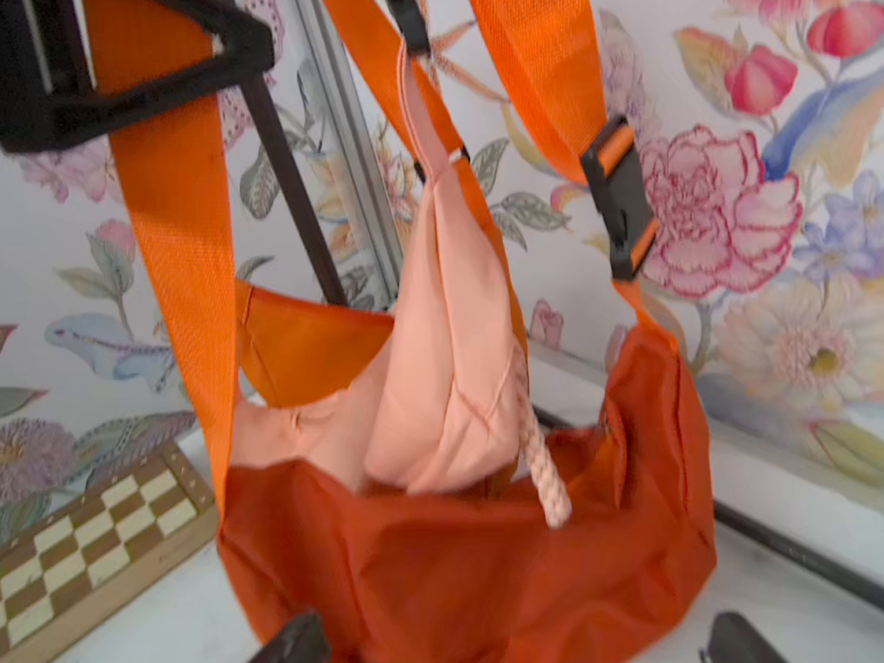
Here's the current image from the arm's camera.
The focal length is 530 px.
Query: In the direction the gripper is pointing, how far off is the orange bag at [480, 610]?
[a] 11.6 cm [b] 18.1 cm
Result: a
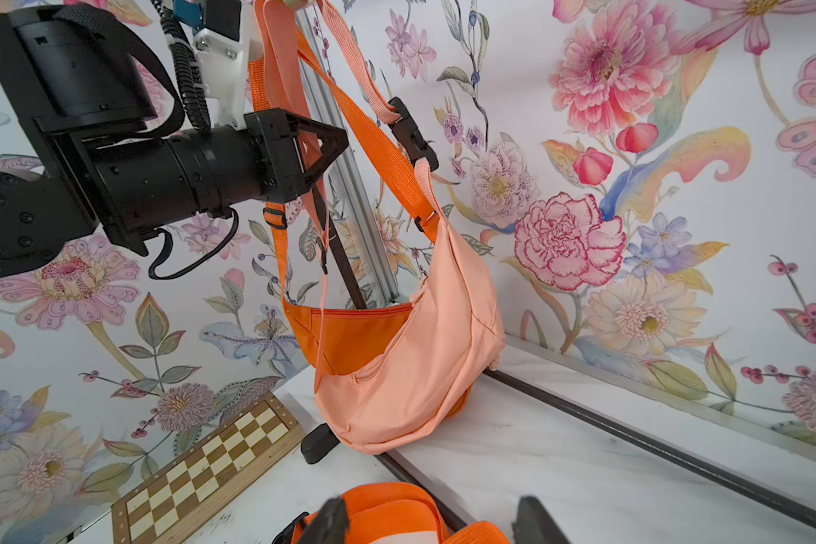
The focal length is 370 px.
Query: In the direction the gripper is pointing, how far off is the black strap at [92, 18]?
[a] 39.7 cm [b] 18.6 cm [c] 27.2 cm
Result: b
